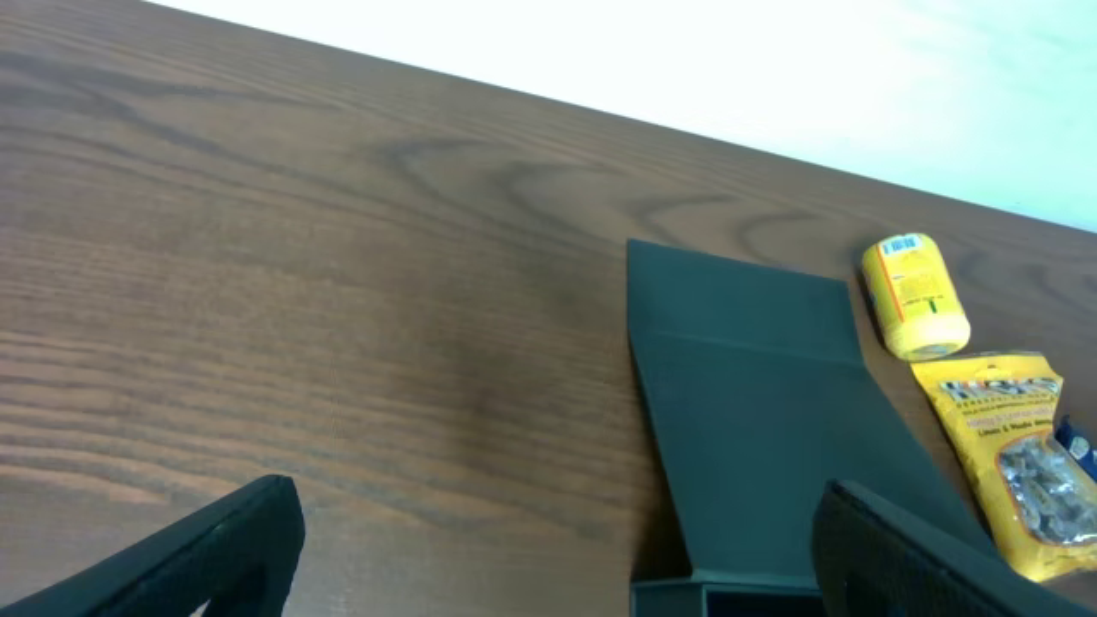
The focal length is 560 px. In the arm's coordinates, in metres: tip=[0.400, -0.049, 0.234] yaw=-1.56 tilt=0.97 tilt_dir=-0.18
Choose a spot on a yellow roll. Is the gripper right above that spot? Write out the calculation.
Yellow roll: at (916, 302)
Where the gripper would land: (429, 571)
Offset right in the image ~ 0.345 m
Offset up in the image ~ 0.193 m
Image right, in the arm's axes = (cos(yaw), sin(yaw)) = (cos(-1.56), sin(-1.56)) = (0.011, -1.000)
Image up, in the arm's axes = (-sin(yaw), cos(yaw)) = (1.000, 0.011)
Move = offset right * image right + offset up * image up = 0.345 * (0.011, -1.000) + 0.193 * (1.000, 0.011) = (0.197, -0.343) m
Target = tip + move = (0.400, -0.049) + (0.197, -0.343) = (0.597, -0.392) m
Length of the move = sqrt(0.197**2 + (-0.343)**2) = 0.396 m
Lined up (within 0.02 m)? 0.396 >= 0.02, so no
